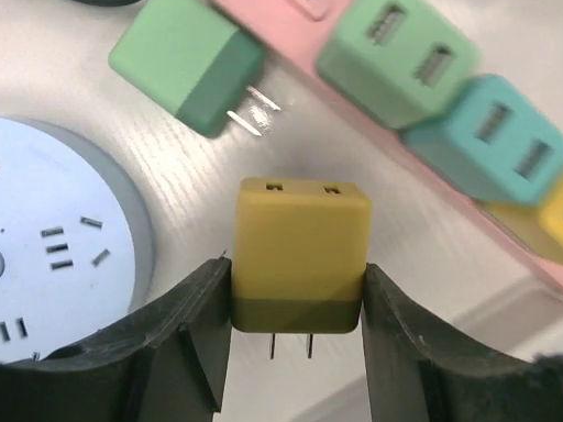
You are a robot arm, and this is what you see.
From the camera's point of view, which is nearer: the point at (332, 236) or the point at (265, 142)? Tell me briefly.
The point at (332, 236).
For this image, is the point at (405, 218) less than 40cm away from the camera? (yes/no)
Yes.
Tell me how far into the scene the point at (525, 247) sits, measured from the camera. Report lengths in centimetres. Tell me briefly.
Somewhere near 17.5cm.
